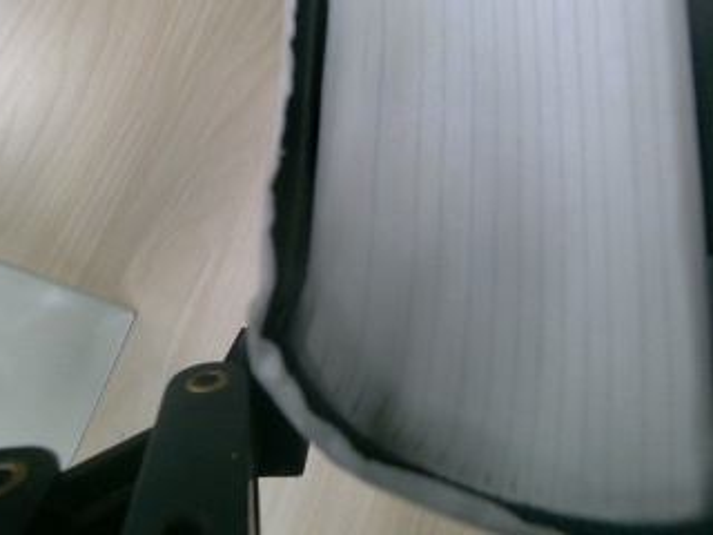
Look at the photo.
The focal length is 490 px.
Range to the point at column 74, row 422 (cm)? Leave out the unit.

23.9

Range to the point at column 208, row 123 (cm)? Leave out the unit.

27.7

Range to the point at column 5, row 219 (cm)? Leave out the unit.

26.5

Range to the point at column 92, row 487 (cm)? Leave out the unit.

6.6

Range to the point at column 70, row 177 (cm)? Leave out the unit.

27.0

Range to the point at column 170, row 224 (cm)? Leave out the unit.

26.3

